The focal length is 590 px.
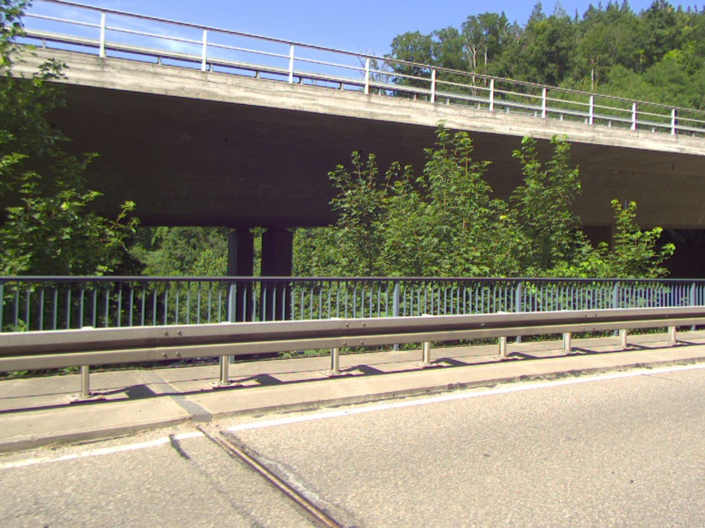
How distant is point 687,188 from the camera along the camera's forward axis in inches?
1244

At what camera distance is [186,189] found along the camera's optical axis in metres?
18.5

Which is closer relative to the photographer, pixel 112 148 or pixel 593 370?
pixel 593 370

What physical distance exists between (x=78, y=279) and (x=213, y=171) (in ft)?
38.8

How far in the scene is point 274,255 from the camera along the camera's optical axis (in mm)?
43947

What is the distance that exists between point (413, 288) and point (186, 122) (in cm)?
1031

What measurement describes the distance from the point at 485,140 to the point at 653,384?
15.9 metres

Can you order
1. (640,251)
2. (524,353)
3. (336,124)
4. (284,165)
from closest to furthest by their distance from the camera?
(524,353)
(640,251)
(336,124)
(284,165)

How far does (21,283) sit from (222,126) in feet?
40.0

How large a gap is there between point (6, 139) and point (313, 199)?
44.7ft

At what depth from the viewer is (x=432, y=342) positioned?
8.60 metres

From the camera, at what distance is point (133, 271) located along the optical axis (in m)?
6.30

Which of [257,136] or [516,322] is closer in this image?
[516,322]

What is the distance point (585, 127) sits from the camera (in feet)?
69.5

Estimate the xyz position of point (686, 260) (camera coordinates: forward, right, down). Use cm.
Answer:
(7509, 4048, -42)

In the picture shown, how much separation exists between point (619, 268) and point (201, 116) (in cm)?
1149

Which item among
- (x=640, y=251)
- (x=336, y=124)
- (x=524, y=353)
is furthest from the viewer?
(x=336, y=124)

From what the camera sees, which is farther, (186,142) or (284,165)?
(284,165)

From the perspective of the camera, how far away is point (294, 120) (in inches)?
696

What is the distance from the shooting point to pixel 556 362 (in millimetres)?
7592

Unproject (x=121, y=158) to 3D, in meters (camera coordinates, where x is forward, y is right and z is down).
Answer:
(17.04, -6.86, -2.99)

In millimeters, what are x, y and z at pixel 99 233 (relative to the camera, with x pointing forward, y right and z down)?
(8198, -3602, -409)

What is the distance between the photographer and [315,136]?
19886 mm
